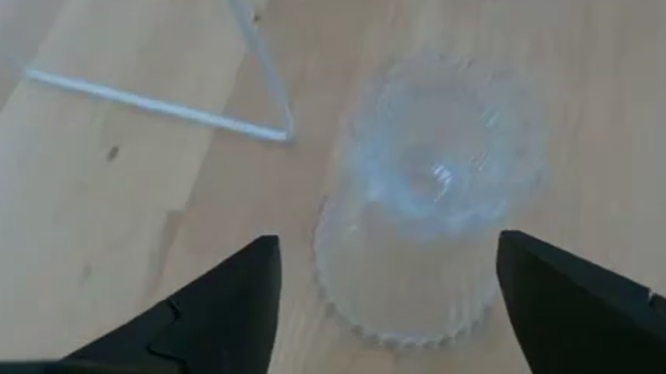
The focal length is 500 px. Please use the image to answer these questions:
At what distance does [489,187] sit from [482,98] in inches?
1.55

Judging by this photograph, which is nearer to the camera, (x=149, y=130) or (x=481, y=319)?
(x=481, y=319)

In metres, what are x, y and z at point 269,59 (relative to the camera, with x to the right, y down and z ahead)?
(-0.027, -0.055, 0.214)

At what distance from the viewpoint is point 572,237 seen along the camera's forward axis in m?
0.179

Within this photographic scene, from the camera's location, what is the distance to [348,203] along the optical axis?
18.8cm

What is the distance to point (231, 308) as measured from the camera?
0.074 meters

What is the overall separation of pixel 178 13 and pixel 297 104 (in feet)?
0.247

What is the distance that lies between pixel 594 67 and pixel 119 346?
20.9 cm

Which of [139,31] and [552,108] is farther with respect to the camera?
[139,31]

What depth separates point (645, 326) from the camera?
63 mm

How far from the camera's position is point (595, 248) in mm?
177

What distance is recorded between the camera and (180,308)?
72 mm

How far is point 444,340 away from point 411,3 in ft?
0.473

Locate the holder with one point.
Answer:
(421,214)

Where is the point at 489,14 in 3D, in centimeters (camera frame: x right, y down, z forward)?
(6.9, -7.7, 21.8)

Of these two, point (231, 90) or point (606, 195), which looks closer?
point (606, 195)

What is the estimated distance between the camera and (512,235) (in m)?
0.102

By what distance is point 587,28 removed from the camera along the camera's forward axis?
8.37 inches
